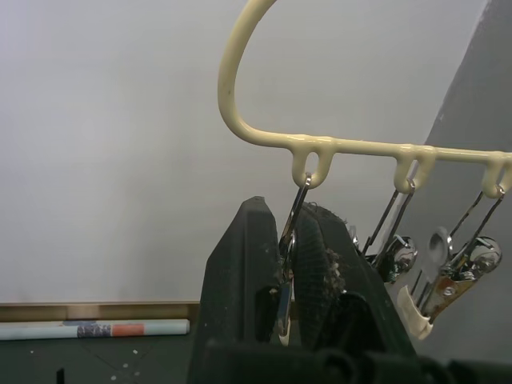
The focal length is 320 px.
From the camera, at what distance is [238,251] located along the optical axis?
7.0 cm

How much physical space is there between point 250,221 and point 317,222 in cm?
1.8

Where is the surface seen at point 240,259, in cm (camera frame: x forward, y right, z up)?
(6.8, -0.3, -1.5)

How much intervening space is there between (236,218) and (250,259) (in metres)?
0.02

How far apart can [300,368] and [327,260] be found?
2.7cm

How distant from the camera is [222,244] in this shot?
0.252ft

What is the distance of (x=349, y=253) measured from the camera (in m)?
0.07

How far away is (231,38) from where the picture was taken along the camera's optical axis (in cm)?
9.7

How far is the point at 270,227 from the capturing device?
7.9 cm

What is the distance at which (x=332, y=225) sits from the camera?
8.2 cm

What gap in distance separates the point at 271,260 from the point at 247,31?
0.229 feet

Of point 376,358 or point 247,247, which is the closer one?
point 376,358

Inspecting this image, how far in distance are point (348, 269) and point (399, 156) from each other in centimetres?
8.5

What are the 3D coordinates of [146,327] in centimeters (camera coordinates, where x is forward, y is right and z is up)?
(88.4, -31.2, -39.0)

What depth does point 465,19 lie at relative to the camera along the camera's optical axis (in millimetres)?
656

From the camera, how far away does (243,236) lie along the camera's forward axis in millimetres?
75

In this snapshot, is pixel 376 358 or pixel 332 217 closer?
pixel 376 358

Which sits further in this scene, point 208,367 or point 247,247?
point 247,247

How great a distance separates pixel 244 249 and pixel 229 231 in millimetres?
12

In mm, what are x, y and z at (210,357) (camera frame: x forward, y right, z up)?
(47, -7, -25)

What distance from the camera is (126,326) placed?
0.88 metres
